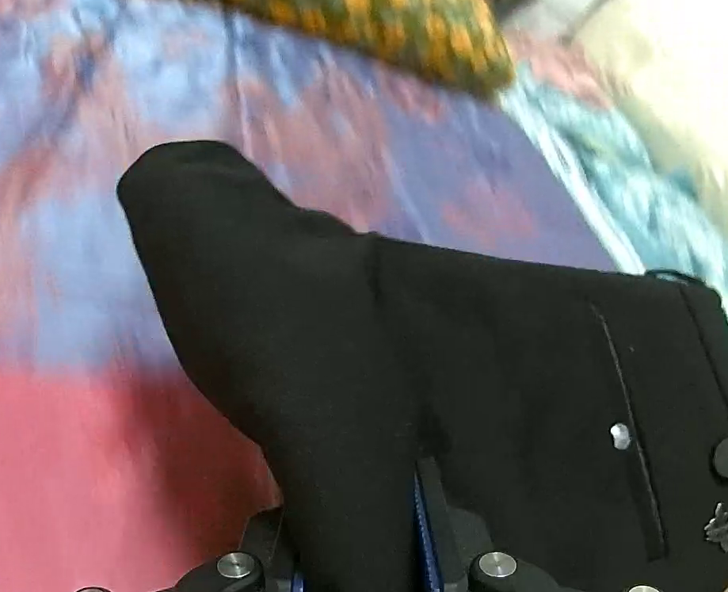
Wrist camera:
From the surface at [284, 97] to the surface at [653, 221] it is 0.730 m.
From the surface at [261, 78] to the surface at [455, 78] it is 0.439 m.
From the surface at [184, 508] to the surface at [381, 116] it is 0.596 m.
